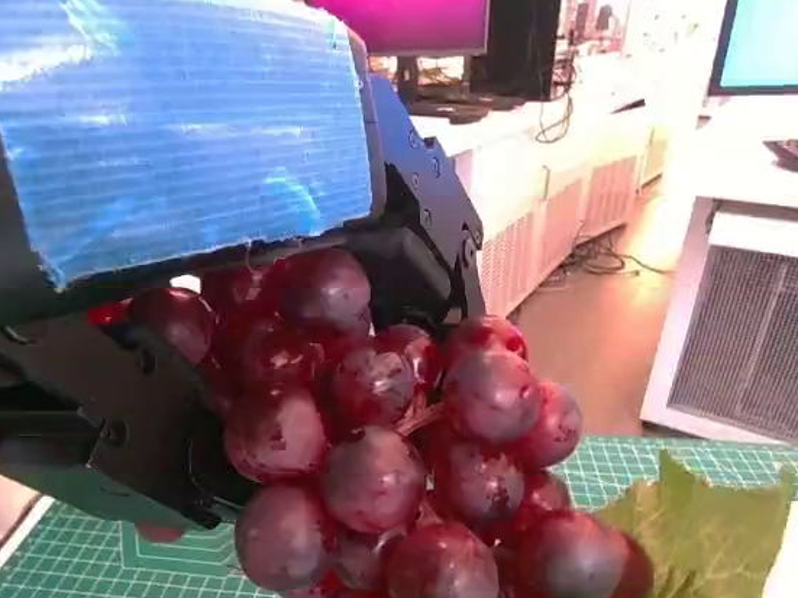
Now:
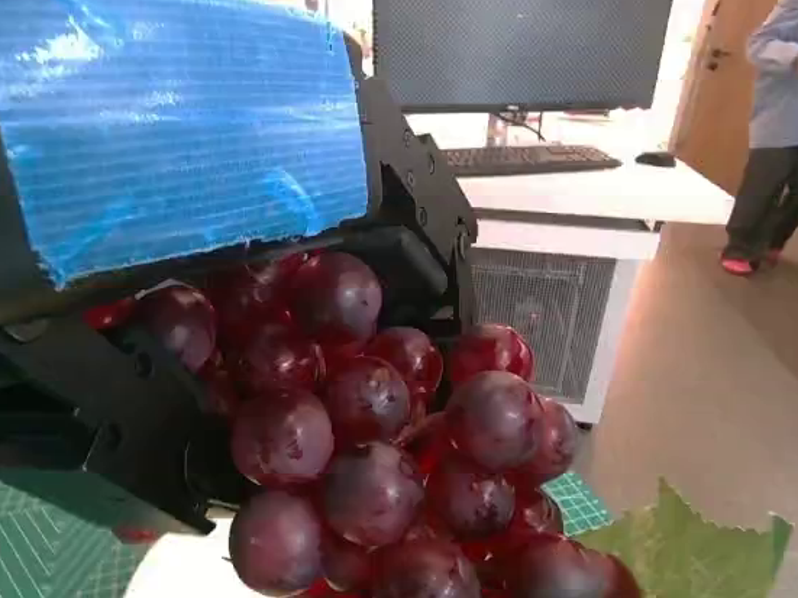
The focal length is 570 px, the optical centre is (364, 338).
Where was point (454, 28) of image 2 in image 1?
out of view
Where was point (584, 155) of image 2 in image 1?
out of view
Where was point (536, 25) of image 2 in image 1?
out of view
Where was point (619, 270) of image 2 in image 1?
out of view
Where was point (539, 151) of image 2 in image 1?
out of view
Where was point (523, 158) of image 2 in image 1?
out of view
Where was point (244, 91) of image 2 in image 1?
moved
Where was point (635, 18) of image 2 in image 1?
out of view
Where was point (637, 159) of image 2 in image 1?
out of view
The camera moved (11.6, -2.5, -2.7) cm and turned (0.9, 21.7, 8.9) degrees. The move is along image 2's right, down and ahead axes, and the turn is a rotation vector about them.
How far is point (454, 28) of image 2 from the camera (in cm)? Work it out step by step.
Same point in image 1: out of view, so can't triangulate
Depth by eye ≈ 108.0 cm
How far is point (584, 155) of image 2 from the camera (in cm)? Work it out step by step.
Same point in image 1: out of view, so can't triangulate
Depth by eye ≈ 123.0 cm
